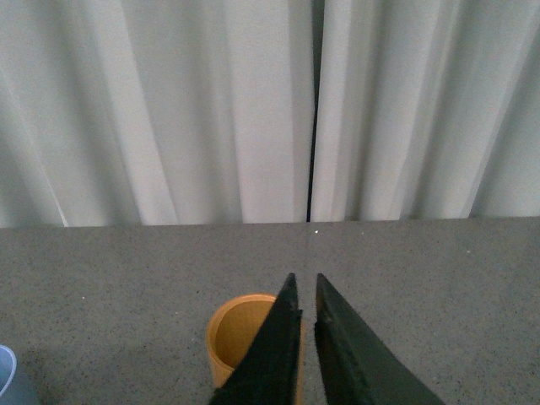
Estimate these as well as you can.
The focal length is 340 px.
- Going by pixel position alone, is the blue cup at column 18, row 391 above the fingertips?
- No
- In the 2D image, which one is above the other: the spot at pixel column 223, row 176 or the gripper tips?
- The spot at pixel column 223, row 176
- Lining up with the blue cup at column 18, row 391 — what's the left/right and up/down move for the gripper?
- Left: 21.4 centimetres, down: 19.8 centimetres
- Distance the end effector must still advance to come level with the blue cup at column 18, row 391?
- ~8.4 centimetres
